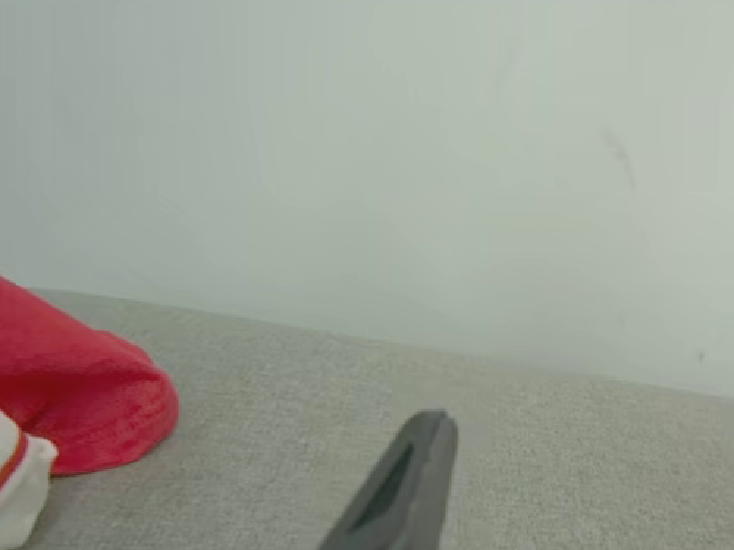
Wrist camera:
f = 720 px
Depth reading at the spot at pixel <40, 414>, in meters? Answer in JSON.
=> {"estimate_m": 0.274}
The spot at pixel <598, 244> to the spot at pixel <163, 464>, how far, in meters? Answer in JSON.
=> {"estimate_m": 0.443}
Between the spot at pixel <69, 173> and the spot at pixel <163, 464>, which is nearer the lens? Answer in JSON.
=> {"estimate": "spot at pixel <163, 464>"}
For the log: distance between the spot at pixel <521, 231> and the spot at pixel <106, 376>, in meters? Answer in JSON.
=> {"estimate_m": 0.416}
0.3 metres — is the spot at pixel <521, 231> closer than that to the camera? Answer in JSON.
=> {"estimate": false}
